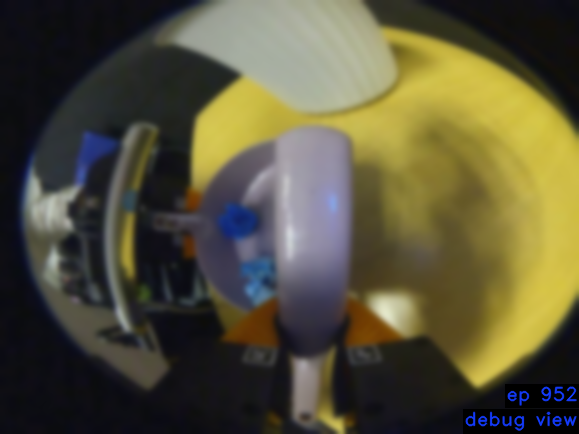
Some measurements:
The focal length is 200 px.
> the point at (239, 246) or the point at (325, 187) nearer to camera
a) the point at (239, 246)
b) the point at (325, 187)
b
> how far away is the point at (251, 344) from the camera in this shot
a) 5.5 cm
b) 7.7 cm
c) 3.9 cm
b
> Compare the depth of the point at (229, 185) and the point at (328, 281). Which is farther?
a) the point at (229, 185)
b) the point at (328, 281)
a
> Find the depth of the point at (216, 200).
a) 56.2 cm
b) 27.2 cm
b
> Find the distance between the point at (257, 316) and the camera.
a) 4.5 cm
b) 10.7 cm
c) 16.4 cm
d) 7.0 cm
b
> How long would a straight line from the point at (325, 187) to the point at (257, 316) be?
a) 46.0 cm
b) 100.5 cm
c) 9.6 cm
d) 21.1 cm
c
